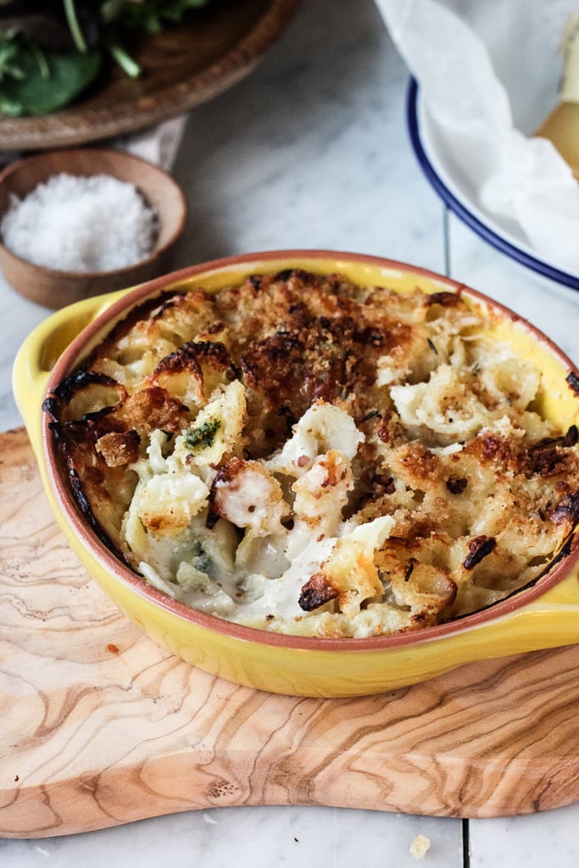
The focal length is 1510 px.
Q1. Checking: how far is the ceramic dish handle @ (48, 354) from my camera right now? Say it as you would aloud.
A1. twenty-four inches

